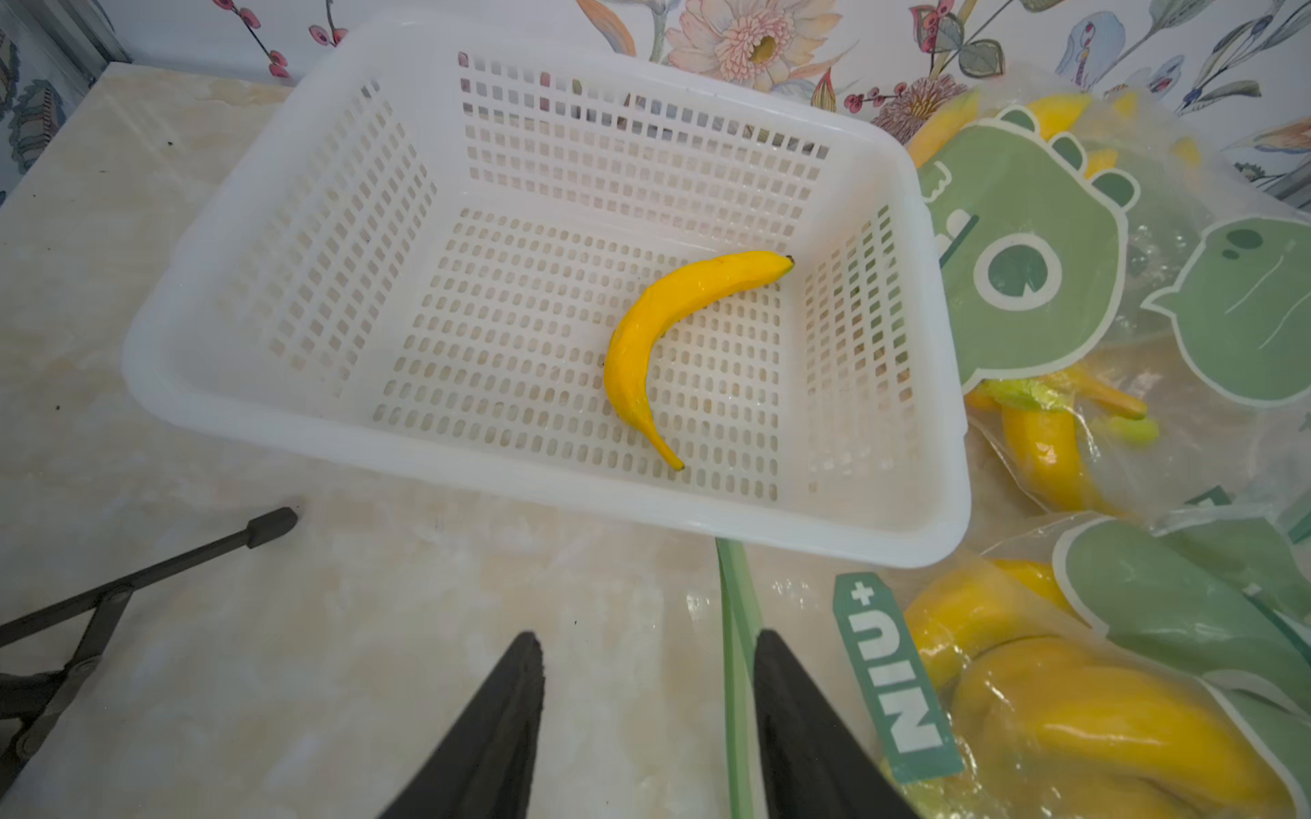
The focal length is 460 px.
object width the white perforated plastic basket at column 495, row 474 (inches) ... 14.1
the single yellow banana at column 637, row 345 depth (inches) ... 11.4
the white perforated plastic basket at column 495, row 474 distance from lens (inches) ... 6.9
